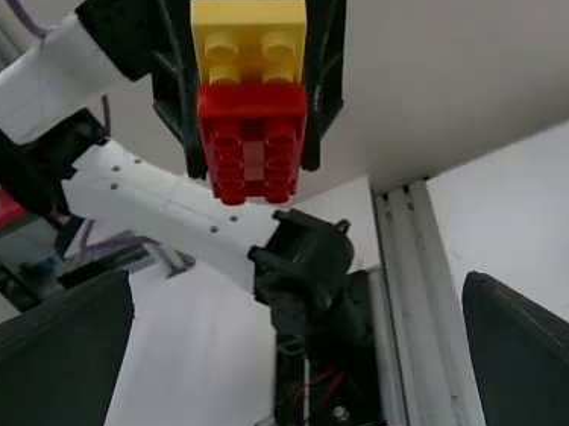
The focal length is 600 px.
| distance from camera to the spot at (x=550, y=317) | 108 mm |
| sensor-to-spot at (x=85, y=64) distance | 419 mm |
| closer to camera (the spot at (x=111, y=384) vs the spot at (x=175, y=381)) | The spot at (x=111, y=384) |
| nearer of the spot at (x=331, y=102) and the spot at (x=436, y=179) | The spot at (x=331, y=102) |
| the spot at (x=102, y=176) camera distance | 530 mm |
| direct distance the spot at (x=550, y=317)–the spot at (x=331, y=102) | 187 mm |
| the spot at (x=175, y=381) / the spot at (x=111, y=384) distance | 569 mm |
